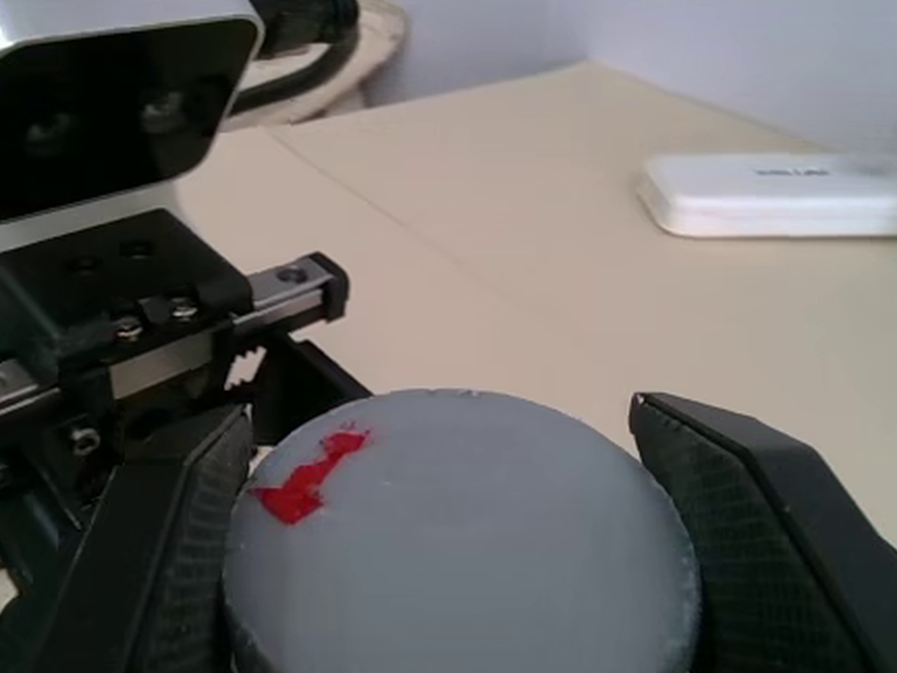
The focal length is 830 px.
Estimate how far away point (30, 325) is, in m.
0.133
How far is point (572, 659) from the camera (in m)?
0.072
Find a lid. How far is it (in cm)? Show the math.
Location: (464, 584)
Endpoints: (227, 578), (697, 619)
Span in pixels = sqrt((697 - 227)**2 + (619 - 578)**2) = 472 px
True span ~ 4.5 cm
Depth = focal length * true span / span in pixels = 830 * 4.5 / 472 = 7.9 cm
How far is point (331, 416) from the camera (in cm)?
10.0
